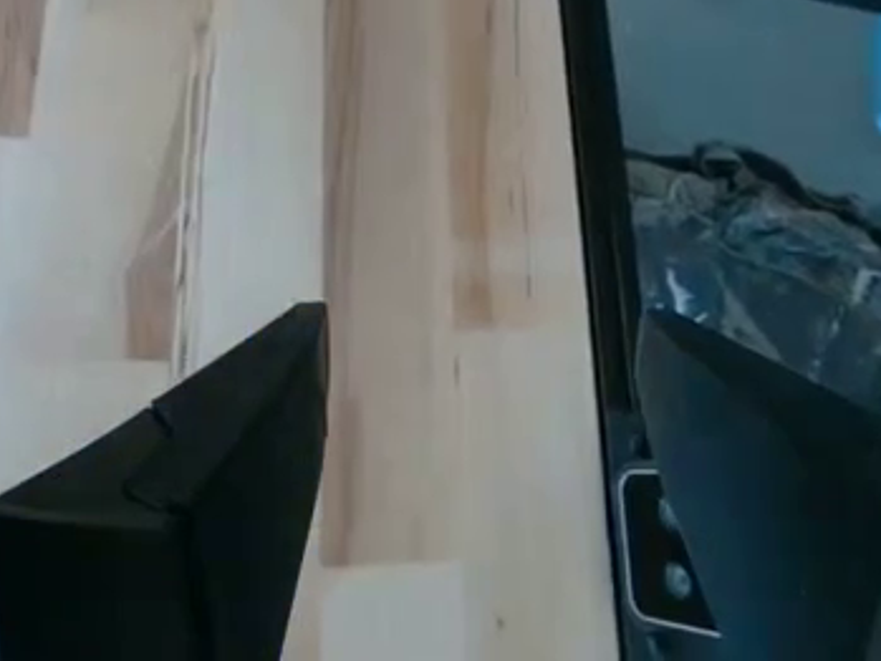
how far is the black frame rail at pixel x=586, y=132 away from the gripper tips 20.4 cm
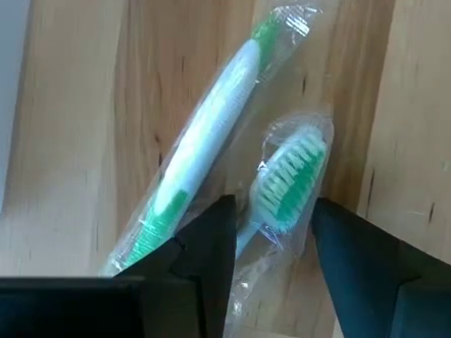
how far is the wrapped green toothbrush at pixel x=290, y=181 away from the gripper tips 1.6 cm
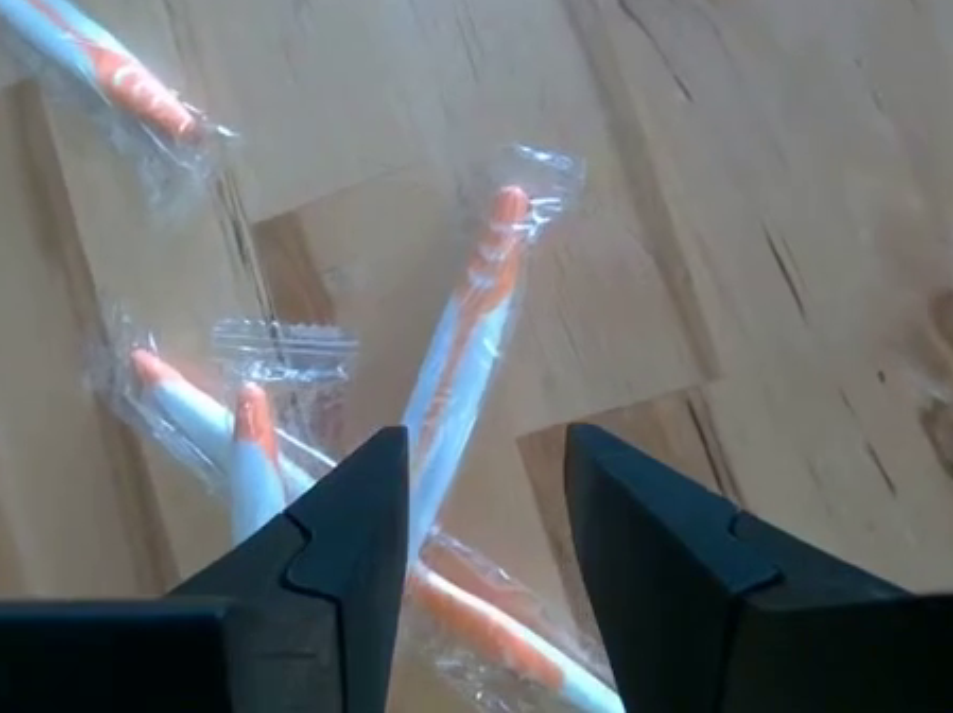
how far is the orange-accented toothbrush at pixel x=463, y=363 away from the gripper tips 3.8 cm
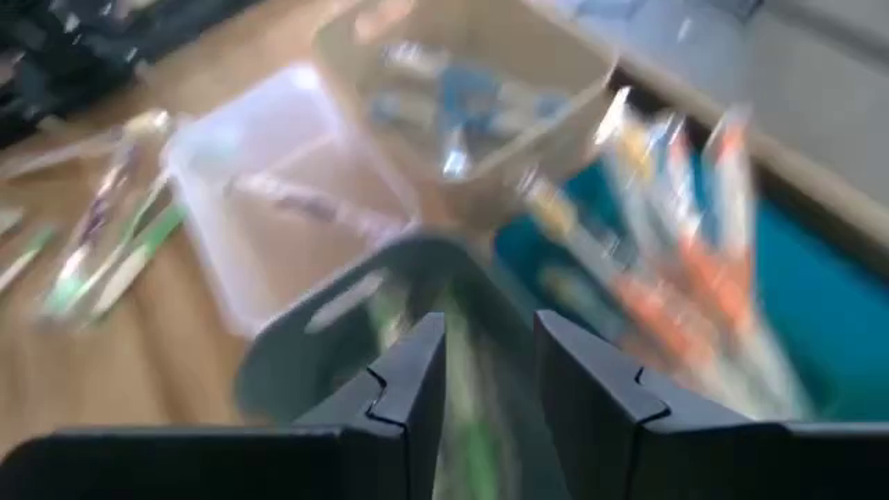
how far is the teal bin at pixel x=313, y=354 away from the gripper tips 18.0 cm
